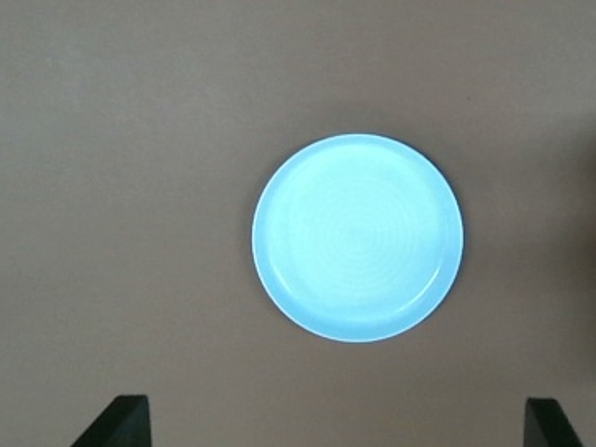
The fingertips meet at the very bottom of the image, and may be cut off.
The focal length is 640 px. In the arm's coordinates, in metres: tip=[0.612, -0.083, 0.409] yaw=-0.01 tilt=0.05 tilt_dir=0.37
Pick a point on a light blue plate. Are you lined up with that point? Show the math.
Light blue plate: pixel (359, 220)
Going straight down, the gripper lands at: (346, 231)
Offset right in the image ≈ 0.012 m
Offset up in the image ≈ 0.010 m
Image right, in the arm's axes = (cos(yaw), sin(yaw)) = (cos(-0.01), sin(-0.01)) = (1.000, -0.010)
Image up, in the arm's axes = (-sin(yaw), cos(yaw)) = (0.010, 1.000)
Move = offset right × image right + offset up × image up = 0.012 × (1.000, -0.010) + 0.010 × (0.010, 1.000) = (0.012, 0.010) m
New position = tip + move = (0.612, -0.083) + (0.012, 0.010) = (0.624, -0.073) m
Distance to move = √(0.012² + 0.010²) = 0.016 m
Lined up (within 0.02 m)? 0.016 < 0.02, so yes
